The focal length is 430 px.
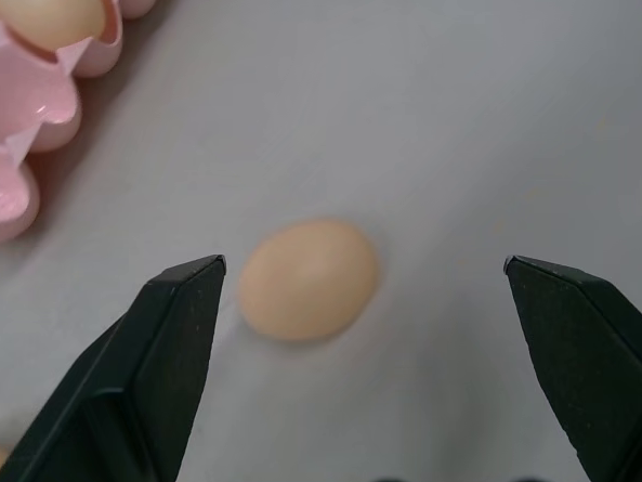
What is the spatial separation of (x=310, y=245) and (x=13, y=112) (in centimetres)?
15.6

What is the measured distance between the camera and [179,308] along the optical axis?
0.073m

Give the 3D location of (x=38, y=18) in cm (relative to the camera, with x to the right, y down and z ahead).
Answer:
(-11.8, -9.3, 17.7)

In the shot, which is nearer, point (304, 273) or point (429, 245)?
point (304, 273)

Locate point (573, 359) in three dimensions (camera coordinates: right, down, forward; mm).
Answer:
(47, 22, 77)

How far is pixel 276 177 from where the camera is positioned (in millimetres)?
177

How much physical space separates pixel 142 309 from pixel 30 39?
0.182m

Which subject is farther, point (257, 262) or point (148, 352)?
point (257, 262)

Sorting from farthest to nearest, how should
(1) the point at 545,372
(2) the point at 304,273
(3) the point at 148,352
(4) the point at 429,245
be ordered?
(4) the point at 429,245
(2) the point at 304,273
(1) the point at 545,372
(3) the point at 148,352

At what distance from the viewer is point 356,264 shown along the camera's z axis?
131mm

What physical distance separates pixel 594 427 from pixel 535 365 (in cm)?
2.1

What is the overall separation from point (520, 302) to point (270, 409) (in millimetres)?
85

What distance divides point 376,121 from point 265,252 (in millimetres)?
86

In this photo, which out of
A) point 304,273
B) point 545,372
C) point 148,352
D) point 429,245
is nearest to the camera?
point 148,352

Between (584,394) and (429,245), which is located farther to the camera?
(429,245)

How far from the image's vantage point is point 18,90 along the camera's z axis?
0.621ft

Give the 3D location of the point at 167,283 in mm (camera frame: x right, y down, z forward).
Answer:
(-28, 8, 76)

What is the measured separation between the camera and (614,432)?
2.61 inches

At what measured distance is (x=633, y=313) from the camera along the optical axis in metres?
0.069

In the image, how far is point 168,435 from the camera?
0.225 ft

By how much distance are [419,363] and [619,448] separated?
0.238 ft

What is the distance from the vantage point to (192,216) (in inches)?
6.84

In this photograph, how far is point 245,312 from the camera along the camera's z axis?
135mm
